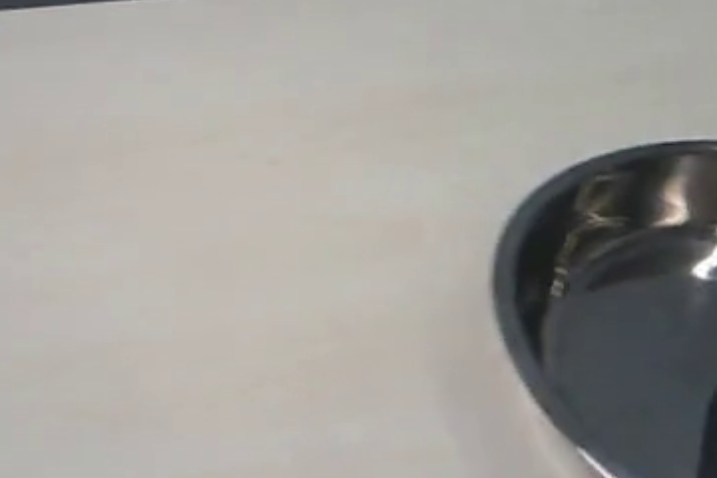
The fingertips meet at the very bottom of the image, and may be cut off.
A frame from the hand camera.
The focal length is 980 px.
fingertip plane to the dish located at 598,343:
23 centimeters
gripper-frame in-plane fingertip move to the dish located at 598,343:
11 centimeters to the right / 11 centimeters down
